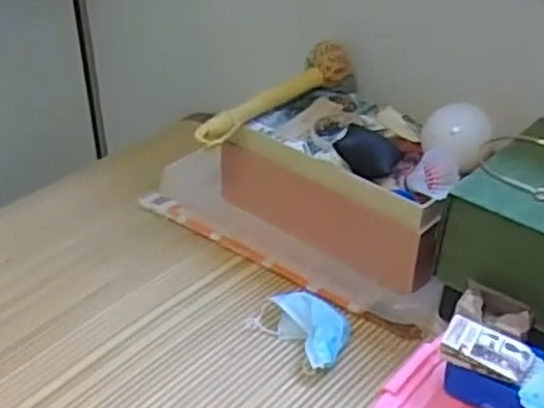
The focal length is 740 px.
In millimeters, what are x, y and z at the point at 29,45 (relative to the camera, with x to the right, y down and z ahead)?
(-520, -340, 1608)

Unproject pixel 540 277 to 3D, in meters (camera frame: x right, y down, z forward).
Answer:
(0.304, 0.083, 0.835)

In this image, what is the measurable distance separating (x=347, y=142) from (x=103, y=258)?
407 mm

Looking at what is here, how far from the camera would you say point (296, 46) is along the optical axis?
1.46 meters

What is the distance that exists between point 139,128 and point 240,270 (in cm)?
66.4

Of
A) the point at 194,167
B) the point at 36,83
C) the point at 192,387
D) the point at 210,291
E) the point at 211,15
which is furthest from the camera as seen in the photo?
the point at 36,83

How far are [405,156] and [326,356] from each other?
0.983 feet

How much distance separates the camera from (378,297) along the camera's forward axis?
3.324ft

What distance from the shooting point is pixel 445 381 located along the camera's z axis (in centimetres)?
71.4

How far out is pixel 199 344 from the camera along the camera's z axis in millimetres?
960

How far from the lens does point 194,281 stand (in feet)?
3.49

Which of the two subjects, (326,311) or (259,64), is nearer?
(326,311)

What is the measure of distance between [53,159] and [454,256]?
109.3cm

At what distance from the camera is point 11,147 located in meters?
1.64

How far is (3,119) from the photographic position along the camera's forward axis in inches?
63.42

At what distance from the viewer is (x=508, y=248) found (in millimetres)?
845

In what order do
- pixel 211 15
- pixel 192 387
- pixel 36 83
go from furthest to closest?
1. pixel 36 83
2. pixel 211 15
3. pixel 192 387

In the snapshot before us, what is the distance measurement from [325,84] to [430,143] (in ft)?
0.77

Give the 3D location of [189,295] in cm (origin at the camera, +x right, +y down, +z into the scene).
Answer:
(-11.5, 12.7, 103.8)

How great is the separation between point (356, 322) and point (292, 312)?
0.301ft

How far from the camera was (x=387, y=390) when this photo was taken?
2.302 feet

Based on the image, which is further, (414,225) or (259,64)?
(259,64)

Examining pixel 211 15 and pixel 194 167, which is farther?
pixel 211 15
